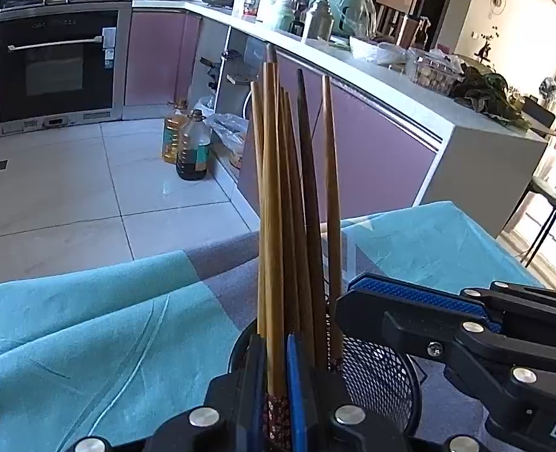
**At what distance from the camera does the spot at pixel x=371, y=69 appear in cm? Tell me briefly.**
Close to 87.9 centimeters.

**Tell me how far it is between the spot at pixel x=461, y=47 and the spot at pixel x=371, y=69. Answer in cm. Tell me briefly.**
Looks like 386.4 centimeters.

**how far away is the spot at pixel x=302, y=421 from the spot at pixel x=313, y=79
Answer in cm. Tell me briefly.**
My estimate is 104.0 centimeters.

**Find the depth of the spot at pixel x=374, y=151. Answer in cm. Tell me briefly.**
Approximately 84.0 centimeters.

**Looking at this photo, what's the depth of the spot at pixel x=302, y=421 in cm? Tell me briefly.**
It's about 7.7 centimeters away.

